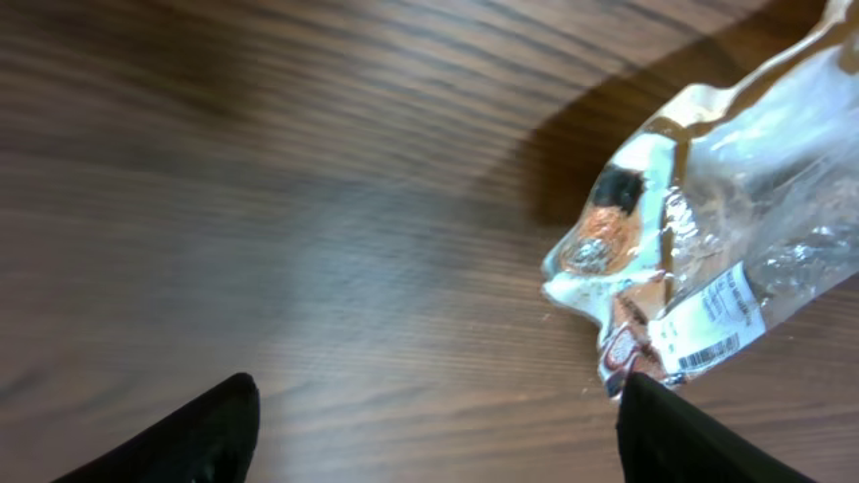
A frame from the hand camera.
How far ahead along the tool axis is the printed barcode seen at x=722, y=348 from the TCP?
About 62 millimeters.
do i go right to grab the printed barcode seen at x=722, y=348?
Yes.
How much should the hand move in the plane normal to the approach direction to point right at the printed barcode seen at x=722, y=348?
114 millimeters right and 38 millimeters down.
